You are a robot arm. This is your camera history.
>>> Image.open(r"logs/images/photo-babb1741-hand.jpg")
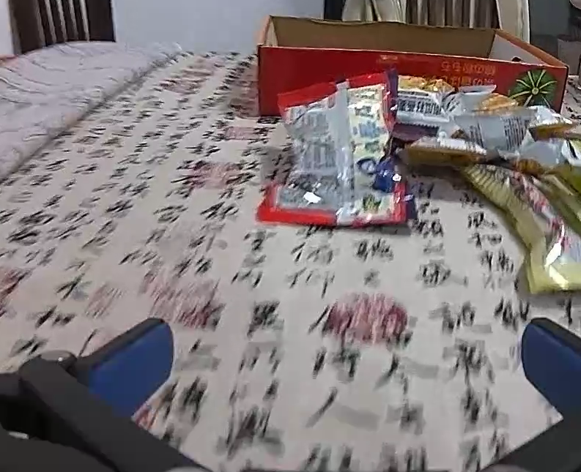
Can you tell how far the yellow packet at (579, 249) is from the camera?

Estimated at 0.295 m.

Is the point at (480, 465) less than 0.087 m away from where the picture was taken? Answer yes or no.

no

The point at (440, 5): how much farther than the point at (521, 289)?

Looks like 1.046 m.

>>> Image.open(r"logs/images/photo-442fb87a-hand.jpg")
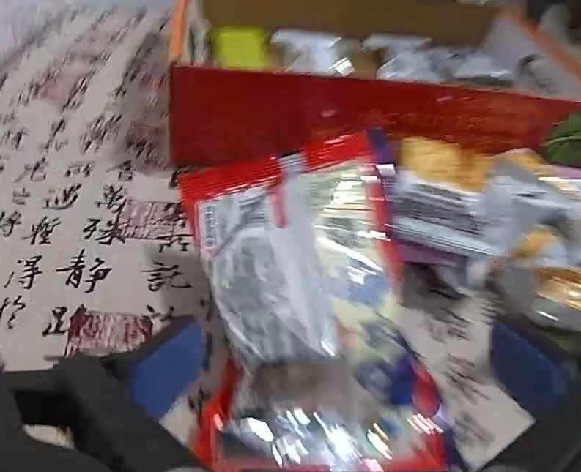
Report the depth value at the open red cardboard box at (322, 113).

Estimated at 0.314 m.

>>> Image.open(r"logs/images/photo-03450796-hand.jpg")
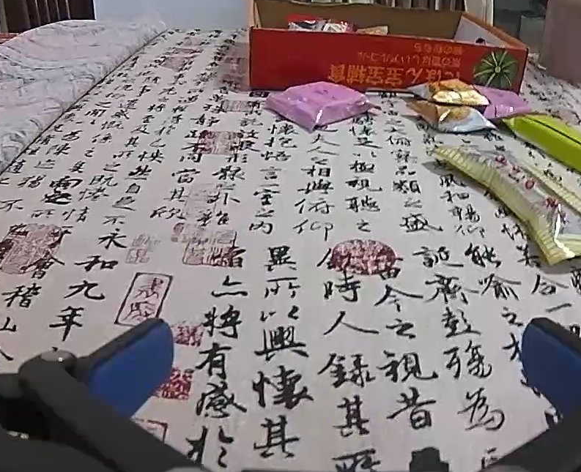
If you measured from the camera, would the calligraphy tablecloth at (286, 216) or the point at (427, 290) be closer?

Going with the point at (427, 290).

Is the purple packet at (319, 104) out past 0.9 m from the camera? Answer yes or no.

no

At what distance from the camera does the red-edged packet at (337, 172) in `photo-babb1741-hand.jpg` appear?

About 0.350 m from the camera.

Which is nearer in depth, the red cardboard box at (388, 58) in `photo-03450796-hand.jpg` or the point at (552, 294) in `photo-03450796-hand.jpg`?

The point at (552, 294) in `photo-03450796-hand.jpg`, by the look of it.

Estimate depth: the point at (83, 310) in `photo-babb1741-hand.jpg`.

Around 0.262 m.

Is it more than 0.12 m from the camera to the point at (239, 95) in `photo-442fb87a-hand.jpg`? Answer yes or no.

yes

